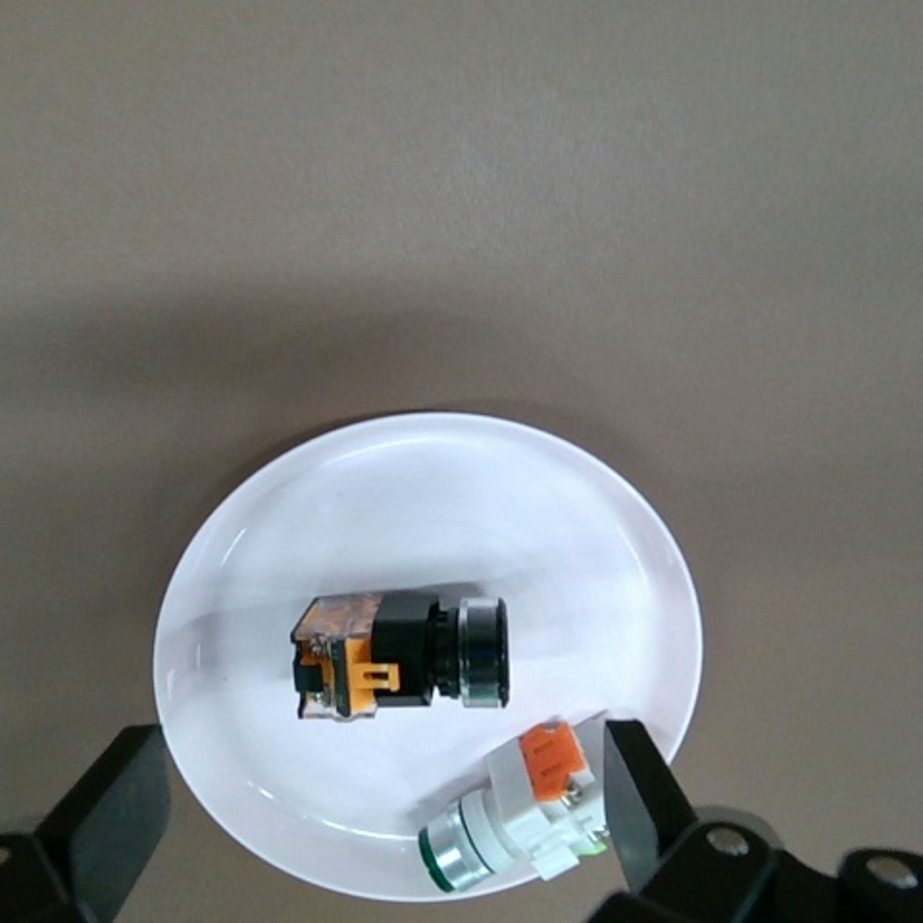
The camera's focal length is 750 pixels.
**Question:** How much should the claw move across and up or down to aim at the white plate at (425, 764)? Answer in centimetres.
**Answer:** 0.9 right and 6.6 down

